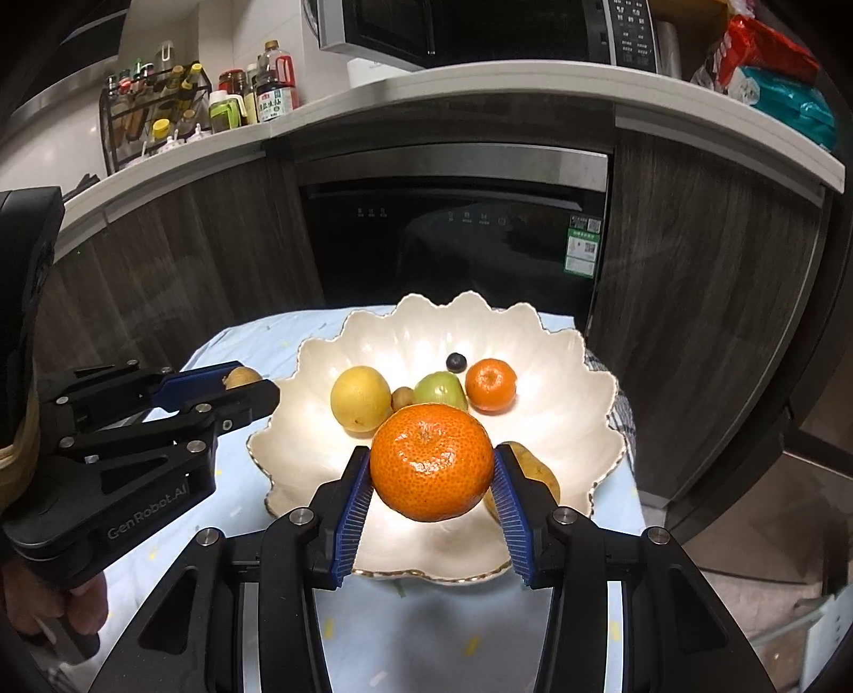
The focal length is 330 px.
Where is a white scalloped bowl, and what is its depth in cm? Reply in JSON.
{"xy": [558, 415], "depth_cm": 27.0}
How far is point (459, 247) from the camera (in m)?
0.499
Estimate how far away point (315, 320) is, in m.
0.463
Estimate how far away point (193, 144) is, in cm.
36.3
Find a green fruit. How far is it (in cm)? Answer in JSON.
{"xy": [442, 388], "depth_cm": 26.7}
